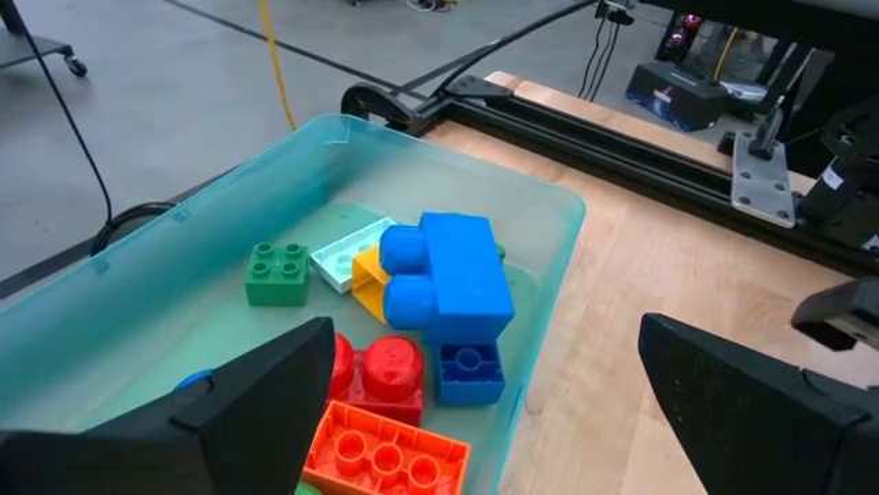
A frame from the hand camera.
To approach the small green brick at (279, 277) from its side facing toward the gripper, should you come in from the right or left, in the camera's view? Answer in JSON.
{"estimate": "right"}
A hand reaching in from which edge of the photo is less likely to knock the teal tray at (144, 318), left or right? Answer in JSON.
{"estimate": "right"}
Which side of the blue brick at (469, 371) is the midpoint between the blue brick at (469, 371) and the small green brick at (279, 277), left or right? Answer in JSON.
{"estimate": "left"}
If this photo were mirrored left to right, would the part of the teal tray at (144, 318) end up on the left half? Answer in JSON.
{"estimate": "no"}
